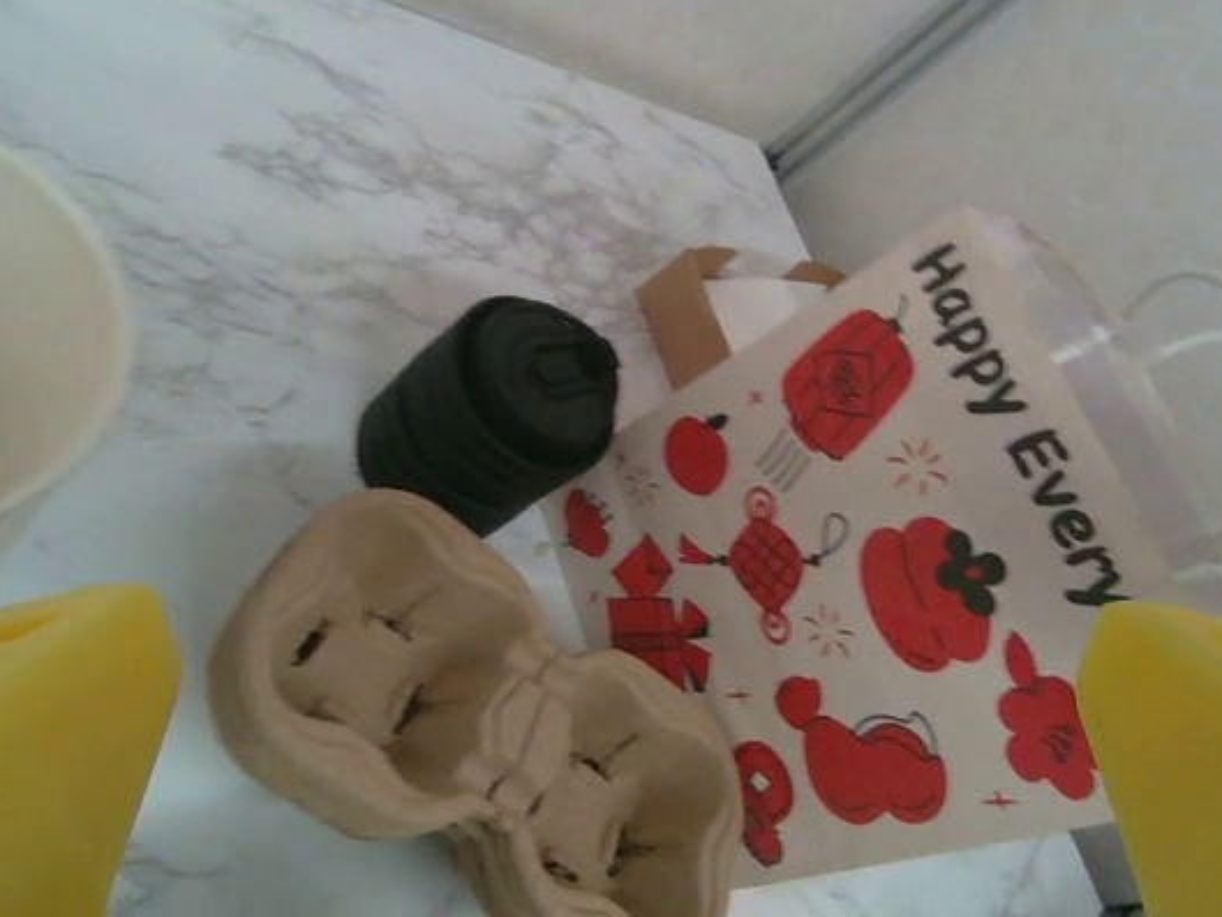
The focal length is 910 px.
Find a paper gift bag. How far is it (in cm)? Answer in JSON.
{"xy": [862, 537], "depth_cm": 35.2}
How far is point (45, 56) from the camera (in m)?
0.419
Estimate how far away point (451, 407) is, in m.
0.374
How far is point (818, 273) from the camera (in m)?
0.740
